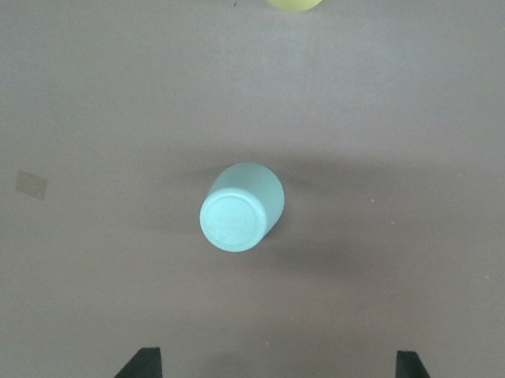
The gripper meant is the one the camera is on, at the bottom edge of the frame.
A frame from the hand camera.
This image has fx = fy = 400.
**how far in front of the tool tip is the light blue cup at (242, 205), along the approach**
Roughly 17.2 centimetres

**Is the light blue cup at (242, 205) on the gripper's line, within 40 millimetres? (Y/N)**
N

